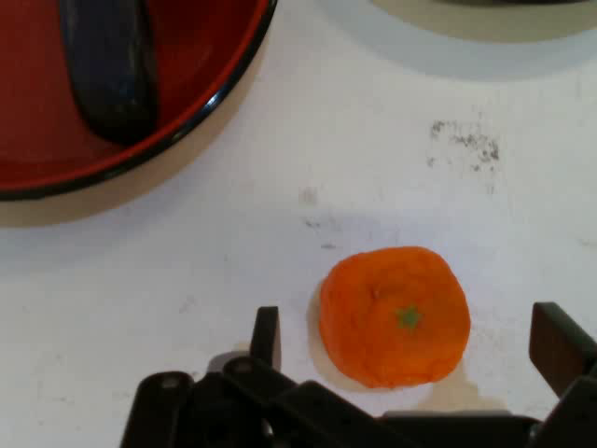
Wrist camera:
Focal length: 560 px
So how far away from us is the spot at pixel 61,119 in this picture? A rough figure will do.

28 cm

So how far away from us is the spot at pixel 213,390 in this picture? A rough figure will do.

12 cm

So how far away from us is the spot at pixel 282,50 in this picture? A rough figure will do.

29 cm

